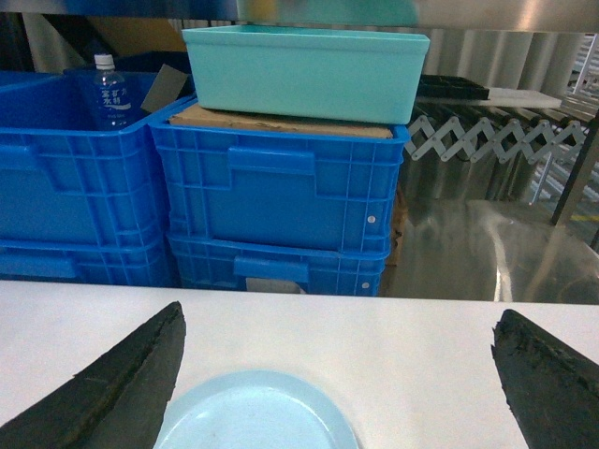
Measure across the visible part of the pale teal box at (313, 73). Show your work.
True size: about 29.8 cm
Opposite edges: (192, 66), (419, 80)
Size in pixels = sqrt((419 - 192)^2 + (80 - 66)^2) = 227 px
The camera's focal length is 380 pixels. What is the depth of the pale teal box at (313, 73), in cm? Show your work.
Depth = focal length * true size / size in pixels = 380 * 29.8 / 227 = 49.9 cm
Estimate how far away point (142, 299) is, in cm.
48.5
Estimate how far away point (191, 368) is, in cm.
39.7
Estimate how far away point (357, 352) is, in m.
0.424
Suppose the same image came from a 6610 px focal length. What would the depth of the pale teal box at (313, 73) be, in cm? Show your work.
Depth = focal length * true size / size in pixels = 6610 * 29.8 / 227 = 867.7 cm
